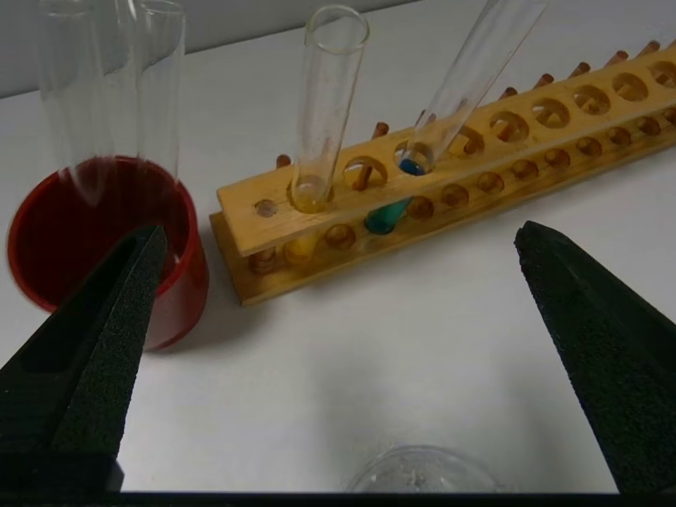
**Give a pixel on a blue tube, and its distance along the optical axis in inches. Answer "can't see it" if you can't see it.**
(464, 77), 7.1 in

